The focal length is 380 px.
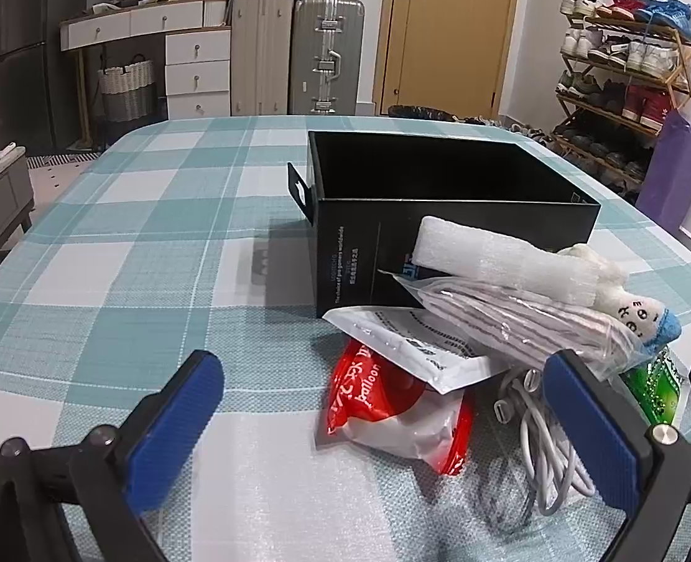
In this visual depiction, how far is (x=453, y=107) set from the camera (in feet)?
7.741

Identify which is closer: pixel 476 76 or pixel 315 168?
pixel 315 168

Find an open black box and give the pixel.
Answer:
(449, 195)

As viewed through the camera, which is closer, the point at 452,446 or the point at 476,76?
the point at 452,446

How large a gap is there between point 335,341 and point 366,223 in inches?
2.60

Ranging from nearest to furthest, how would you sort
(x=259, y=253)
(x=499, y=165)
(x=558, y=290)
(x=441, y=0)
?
(x=558, y=290)
(x=259, y=253)
(x=499, y=165)
(x=441, y=0)

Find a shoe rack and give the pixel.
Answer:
[624, 77]

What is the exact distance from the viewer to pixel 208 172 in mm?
378

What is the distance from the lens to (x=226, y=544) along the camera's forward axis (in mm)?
114

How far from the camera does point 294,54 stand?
63.11 inches

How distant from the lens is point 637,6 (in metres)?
0.891

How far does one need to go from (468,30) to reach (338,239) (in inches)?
100.30

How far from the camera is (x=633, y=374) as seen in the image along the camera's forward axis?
0.152 meters

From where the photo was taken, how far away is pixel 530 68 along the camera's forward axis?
200.8 cm

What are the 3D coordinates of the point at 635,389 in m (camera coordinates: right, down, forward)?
(0.145, 0.061, 0.149)

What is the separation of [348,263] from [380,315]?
0.031 meters

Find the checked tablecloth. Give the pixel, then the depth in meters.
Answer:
(139, 264), 0.244 meters

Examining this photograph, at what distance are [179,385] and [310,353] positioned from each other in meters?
0.108

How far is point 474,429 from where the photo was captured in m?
0.163

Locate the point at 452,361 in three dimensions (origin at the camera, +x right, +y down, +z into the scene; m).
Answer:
(0.042, 0.032, 0.145)
